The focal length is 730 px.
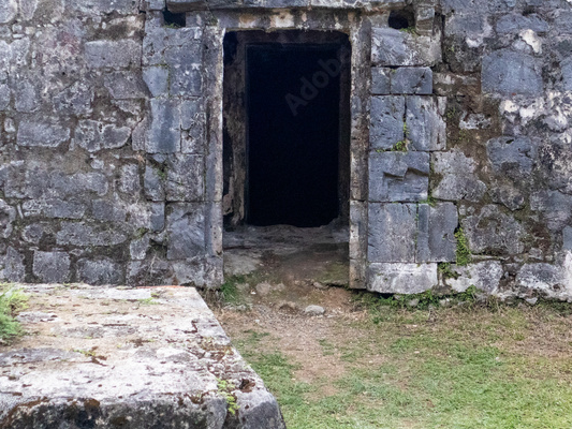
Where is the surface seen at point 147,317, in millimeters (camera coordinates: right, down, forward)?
(-593, 443, 3128)

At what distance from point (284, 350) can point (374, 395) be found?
934 millimetres

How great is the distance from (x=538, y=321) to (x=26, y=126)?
13.5ft

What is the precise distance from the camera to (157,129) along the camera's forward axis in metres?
5.57

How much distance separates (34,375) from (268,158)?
722 cm

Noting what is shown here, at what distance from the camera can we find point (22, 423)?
212 cm

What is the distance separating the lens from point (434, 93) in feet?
18.2

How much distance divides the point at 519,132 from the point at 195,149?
2438 millimetres

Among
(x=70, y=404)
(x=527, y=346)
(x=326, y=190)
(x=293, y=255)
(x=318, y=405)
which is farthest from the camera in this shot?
(x=326, y=190)

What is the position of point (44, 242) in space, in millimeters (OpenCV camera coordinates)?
(-1884, 222, 5697)

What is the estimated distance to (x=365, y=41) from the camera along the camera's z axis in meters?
5.56

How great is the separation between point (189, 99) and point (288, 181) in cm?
398

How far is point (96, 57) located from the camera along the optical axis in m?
5.61

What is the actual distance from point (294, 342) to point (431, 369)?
3.23ft

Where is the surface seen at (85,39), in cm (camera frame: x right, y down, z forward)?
(-154, -134, 562)

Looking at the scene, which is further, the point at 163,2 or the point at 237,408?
the point at 163,2

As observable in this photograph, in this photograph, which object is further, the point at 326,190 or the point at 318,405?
the point at 326,190

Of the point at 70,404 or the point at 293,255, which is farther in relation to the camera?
the point at 293,255

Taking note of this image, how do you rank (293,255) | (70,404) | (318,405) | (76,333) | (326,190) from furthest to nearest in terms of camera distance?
(326,190) > (293,255) > (318,405) > (76,333) > (70,404)

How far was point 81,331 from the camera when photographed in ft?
9.43

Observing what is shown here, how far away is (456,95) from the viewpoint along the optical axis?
5556 millimetres

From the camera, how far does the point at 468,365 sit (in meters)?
4.61

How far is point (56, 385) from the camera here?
7.43ft
